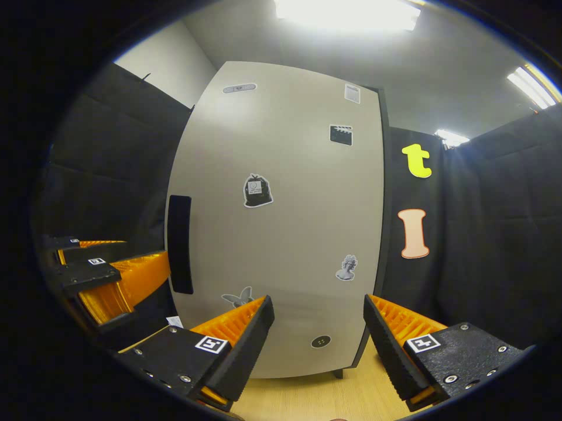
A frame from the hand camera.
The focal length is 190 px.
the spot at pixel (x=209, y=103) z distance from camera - 23 centimetres.
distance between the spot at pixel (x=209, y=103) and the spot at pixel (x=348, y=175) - 26 centimetres.
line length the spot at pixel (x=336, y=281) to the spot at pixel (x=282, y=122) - 30 centimetres.
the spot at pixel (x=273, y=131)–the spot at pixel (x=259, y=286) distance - 25 centimetres.
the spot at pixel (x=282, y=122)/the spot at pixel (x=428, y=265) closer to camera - The spot at pixel (x=282, y=122).
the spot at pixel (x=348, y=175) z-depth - 28 centimetres.
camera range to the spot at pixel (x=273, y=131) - 26 centimetres.
